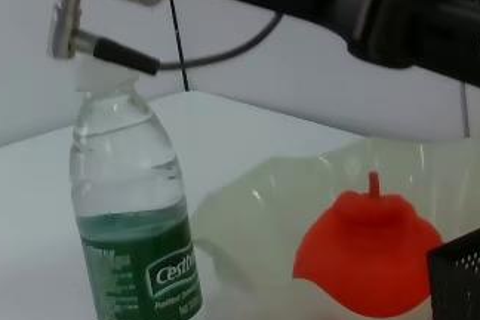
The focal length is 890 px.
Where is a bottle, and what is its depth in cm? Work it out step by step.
Location: (129, 199)
Opposite edges: (78, 224), (186, 206)
Span in pixels = √((186 − 78)² + (224 − 206)²) = 109 px
Actual span ≈ 5.7 cm
Distance from the camera = focal length × actual span / span in pixels = 890 × 5.7 / 109 = 46.5 cm
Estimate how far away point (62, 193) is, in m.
0.785
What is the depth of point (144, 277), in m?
0.459
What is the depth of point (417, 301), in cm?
44.2
